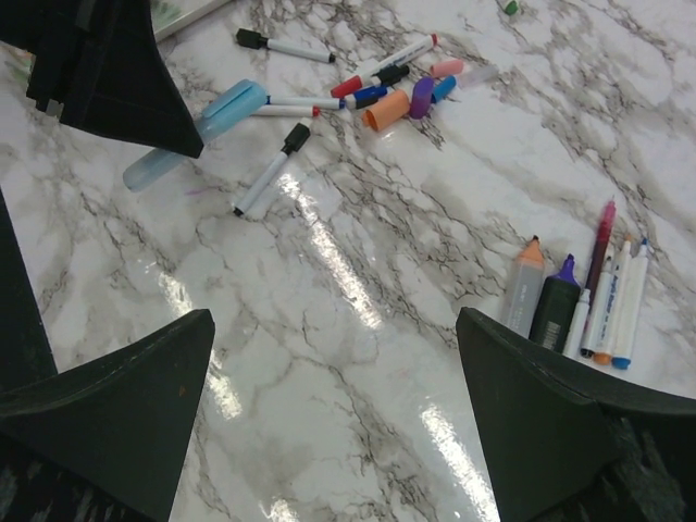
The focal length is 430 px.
How far away does point 485,166 sit from the point where this was shot, in millimetres?
=> 385 millimetres
How far is point 312,219 from where the picture was taken, in millimetres?
=> 375 millimetres
What's the length of the vector from point 103,106 to point 485,166, in millimetres?
=> 300 millimetres
Depth estimate for point 29,107, please. Measure in millimetres.
=> 429 millimetres
